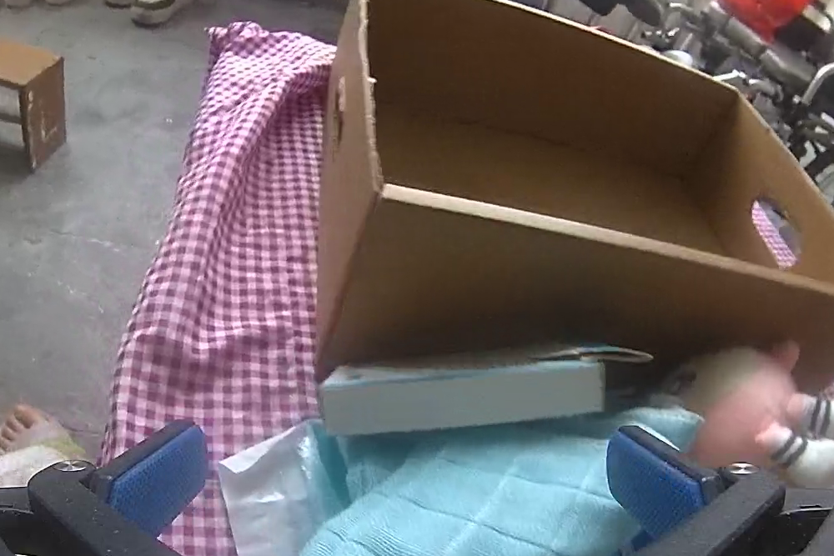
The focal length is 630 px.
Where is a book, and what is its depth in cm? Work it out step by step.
Location: (464, 395)
Edges: (320, 404), (605, 377)
Size in the image = sqrt((605 - 320)^2 + (404 - 377)^2) = 286 px
True size: about 10.8 cm
Distance = focal length * true size / size in the image = 630 * 10.8 / 286 = 23.8 cm
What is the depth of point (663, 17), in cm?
126.6
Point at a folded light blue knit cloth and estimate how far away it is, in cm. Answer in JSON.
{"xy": [473, 518], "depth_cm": 19.3}
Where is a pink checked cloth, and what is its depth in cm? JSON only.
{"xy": [231, 251], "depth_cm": 33.7}
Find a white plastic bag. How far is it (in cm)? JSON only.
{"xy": [263, 508], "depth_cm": 24.3}
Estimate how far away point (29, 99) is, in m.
0.855
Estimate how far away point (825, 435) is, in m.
0.257
